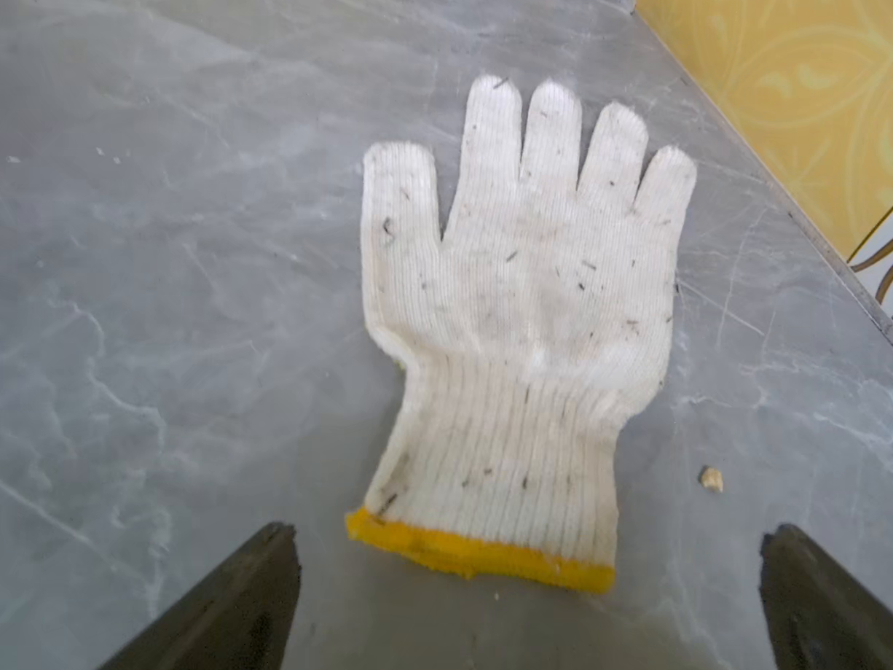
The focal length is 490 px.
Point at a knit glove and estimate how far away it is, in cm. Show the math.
Location: (518, 313)
Edges: (364, 308), (668, 352)
Size in pixels = sqrt((668 - 364)^2 + (352 - 308)^2) = 307 px
True size ≈ 11.8 cm
Depth = focal length * true size / size in pixels = 490 * 11.8 / 307 = 18.8 cm
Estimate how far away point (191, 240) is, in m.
0.193
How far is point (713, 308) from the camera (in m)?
0.223
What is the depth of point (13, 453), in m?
0.141
